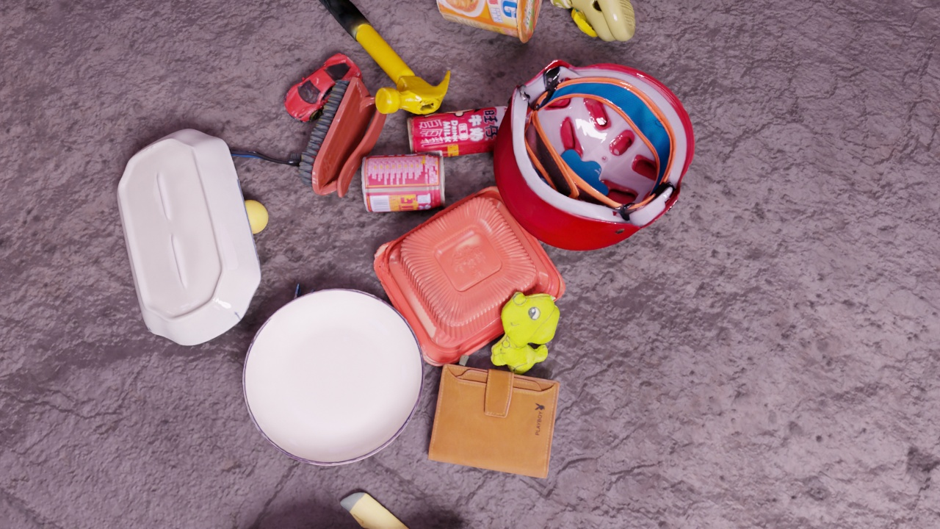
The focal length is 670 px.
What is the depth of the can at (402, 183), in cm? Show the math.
Edges: (361, 183), (444, 183)
Physical span parallel to the image plane ≈ 9.8 cm
Apparent span = 444 - 361 = 83 px
Distance from the camera = focal length × physical span / apparent span = 670 × 9.8 / 83 = 79.1 cm
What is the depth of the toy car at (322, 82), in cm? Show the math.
Edges: (288, 114), (352, 60)
Physical span parallel to the image plane ≈ 10.5 cm
Apparent span = √((352 - 288)² + (114 - 60)²) = 84 px
Distance from the camera = focal length × physical span / apparent span = 670 × 10.5 / 84 = 83.8 cm
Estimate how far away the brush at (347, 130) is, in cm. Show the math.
Edges: (365, 86), (316, 193)
Physical span parallel to the image plane ≈ 14.2 cm
Apparent span = √((365 - 316)² + (193 - 86)²) = 118 px
Distance from the camera = focal length × physical span / apparent span = 670 × 14.2 / 118 = 80.6 cm
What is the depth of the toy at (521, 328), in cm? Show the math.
Edges: (540, 293), (519, 374)
Physical span parallel to the image plane ≈ 9.2 cm
Apparent span = √((540 - 519)² + (374 - 293)²) = 84 px
Distance from the camera = focal length × physical span / apparent span = 670 × 9.2 / 84 = 73.4 cm
